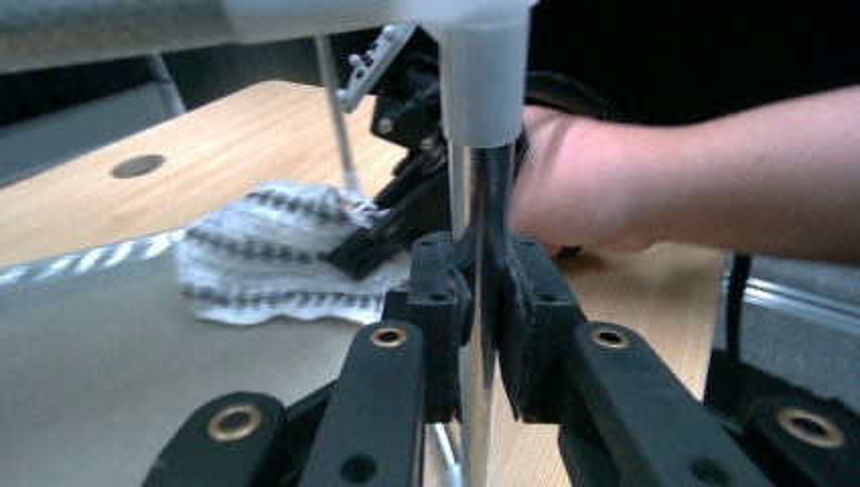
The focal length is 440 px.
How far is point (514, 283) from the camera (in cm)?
8.7
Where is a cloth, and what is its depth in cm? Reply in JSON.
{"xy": [254, 272], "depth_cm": 26.8}
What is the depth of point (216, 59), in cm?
186.8
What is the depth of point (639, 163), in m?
0.215
